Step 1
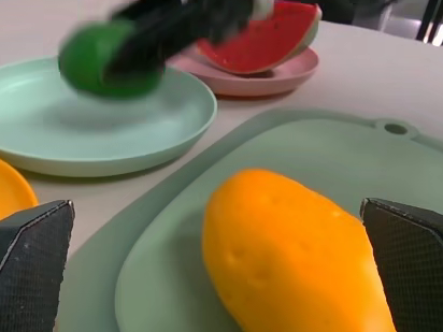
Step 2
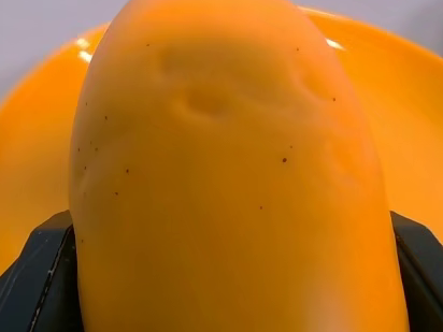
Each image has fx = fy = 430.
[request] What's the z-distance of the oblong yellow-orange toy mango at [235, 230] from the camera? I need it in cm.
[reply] 5.9 cm
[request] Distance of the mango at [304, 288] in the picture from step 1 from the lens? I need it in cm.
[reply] 13.8 cm
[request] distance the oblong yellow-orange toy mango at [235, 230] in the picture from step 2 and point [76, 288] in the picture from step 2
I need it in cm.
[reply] 3.2 cm
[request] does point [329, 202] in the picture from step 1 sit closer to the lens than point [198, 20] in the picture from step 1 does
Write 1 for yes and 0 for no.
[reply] 1
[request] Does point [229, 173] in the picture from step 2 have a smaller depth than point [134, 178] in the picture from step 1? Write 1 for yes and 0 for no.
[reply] 1
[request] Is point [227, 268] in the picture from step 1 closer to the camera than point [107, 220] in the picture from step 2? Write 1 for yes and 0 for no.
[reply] 0
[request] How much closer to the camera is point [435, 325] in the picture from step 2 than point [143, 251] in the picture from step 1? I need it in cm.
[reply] 12.8 cm
